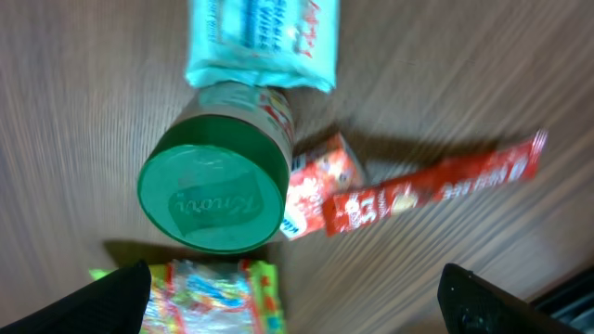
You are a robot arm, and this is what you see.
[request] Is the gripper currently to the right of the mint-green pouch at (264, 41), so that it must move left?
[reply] yes
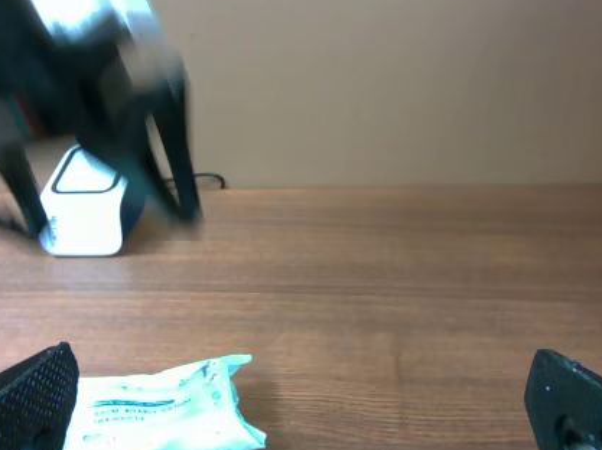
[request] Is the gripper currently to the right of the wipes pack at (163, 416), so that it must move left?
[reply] yes
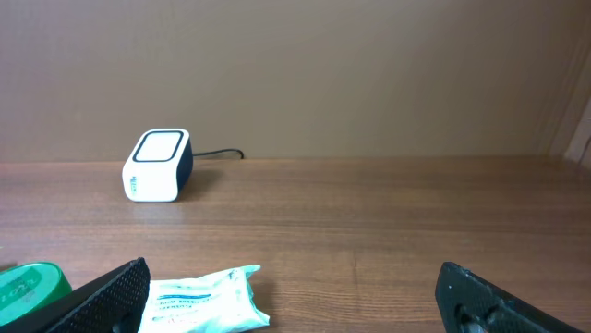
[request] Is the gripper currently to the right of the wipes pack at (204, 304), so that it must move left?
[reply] yes
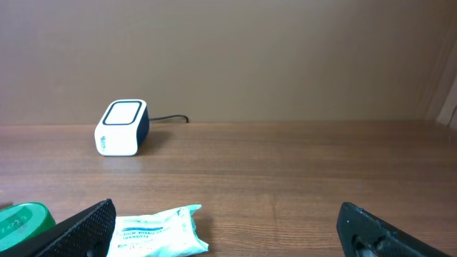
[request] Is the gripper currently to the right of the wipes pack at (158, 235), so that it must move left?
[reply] yes
